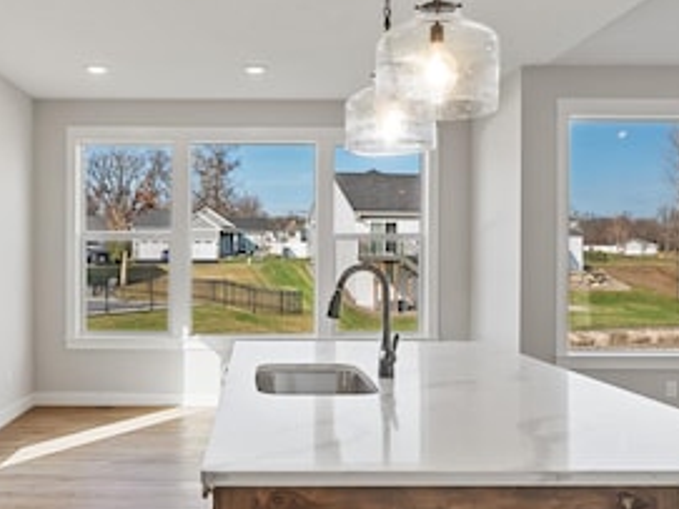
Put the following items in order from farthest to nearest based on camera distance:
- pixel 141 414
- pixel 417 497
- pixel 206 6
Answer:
pixel 141 414, pixel 206 6, pixel 417 497

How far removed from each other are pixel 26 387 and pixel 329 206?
285 cm

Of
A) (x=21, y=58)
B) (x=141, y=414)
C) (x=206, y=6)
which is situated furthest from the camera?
(x=141, y=414)

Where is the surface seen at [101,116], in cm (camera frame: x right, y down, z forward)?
(-198, -113, 621)

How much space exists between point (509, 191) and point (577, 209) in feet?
1.72

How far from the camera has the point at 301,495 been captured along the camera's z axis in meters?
1.45

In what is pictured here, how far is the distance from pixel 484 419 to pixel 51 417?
467 centimetres

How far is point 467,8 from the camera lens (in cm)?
409

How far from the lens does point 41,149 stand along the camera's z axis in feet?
20.2

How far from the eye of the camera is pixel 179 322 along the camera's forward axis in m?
6.39

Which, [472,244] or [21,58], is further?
[472,244]

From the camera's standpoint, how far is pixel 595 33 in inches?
190

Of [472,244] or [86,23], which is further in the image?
[472,244]

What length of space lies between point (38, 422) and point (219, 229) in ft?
6.91

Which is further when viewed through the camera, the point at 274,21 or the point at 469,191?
the point at 469,191

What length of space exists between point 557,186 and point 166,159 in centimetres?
307

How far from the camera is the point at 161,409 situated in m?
6.06

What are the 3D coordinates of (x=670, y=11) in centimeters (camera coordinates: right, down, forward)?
(187, -140, 472)

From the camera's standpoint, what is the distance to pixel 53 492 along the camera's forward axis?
3.91 metres

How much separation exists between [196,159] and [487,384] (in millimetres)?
4517

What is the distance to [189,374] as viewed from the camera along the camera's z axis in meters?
6.32

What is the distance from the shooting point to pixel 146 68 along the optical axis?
5230 mm

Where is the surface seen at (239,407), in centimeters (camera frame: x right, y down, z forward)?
(-26, 39, 194)
